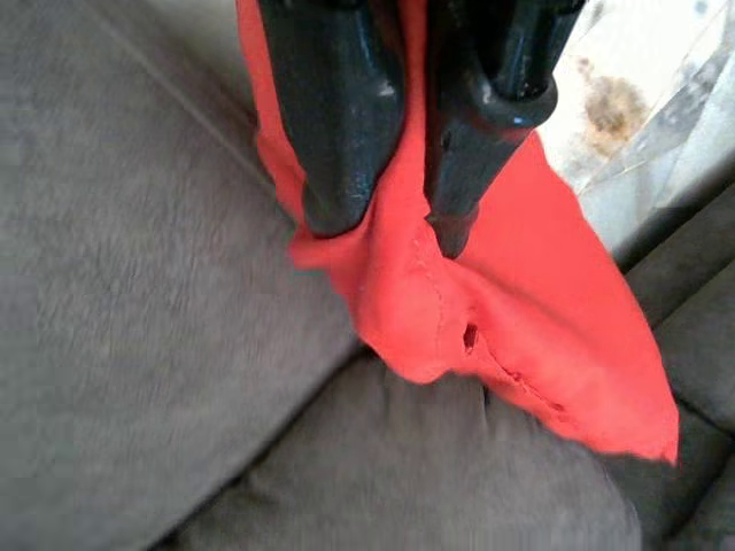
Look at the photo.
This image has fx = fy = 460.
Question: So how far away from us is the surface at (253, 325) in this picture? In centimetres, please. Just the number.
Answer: 23.6

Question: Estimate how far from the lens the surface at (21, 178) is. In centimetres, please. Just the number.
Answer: 16.2

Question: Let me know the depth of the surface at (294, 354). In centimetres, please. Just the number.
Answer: 26.0

